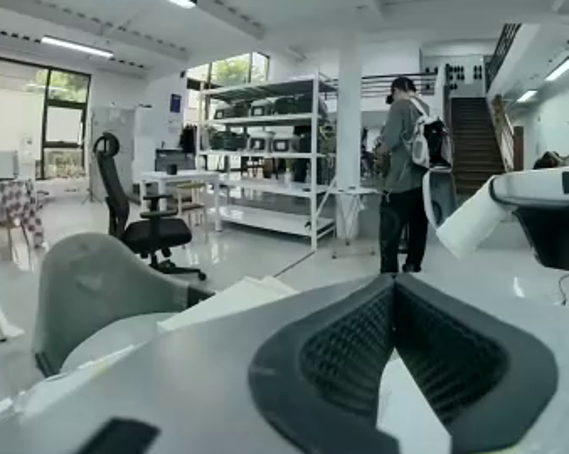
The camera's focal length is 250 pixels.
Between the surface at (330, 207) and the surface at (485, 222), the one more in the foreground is the surface at (485, 222).
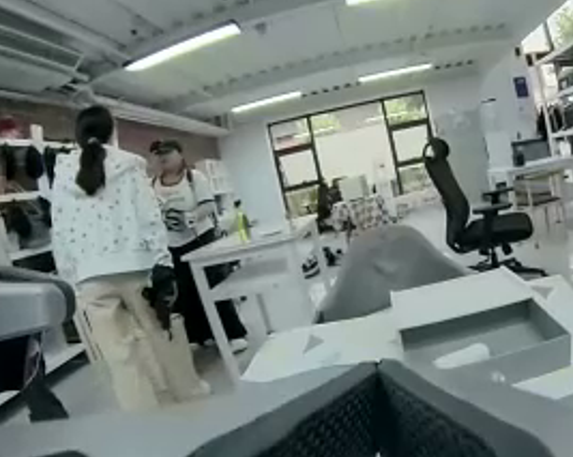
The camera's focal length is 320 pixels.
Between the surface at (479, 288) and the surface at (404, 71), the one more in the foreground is the surface at (479, 288).
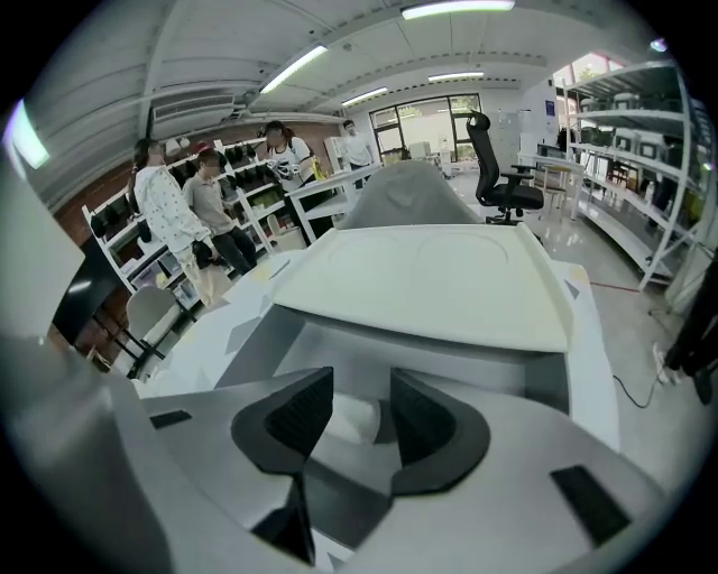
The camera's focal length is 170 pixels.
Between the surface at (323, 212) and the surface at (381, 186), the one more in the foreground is the surface at (381, 186).
